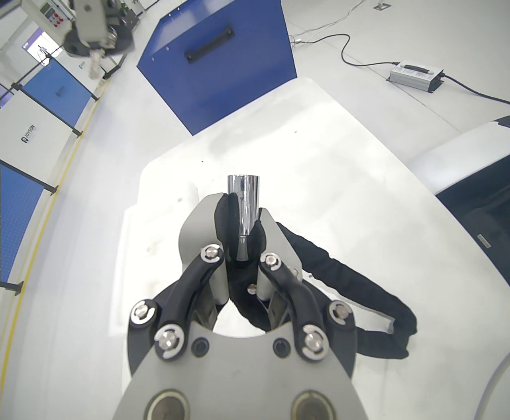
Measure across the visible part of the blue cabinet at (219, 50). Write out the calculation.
Real size ~ 40.4 cm
Edge pixels: (154, 88), (283, 15)
Apparent size = sqrt((283 - 154)**2 + (88 - 15)**2) = 148 px
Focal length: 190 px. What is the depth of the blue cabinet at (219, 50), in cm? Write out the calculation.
Depth = focal length * real size / apparent size = 190 * 40.4 / 148 = 51.9 cm
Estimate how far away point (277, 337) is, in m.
0.061
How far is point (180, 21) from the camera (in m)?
0.685
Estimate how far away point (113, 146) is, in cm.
247.3
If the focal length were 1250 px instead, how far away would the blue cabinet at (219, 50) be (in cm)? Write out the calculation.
Depth = focal length * real size / apparent size = 1250 * 40.4 / 148 = 341.2 cm
